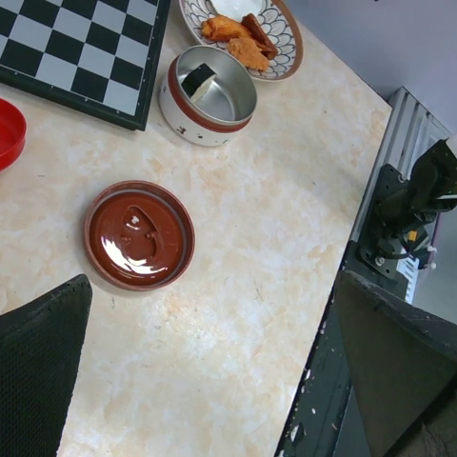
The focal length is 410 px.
> If the camera wanted to lean toward the chessboard seen at 72,49, which way would it lean, left or right?
left
> To make the centring error on the chessboard seen at 72,49 worse, should the camera be rotated left or right?
right
> To slide the lid seen at 139,232 to the nearest side edge of the photo, which way should it move, right or left?
left
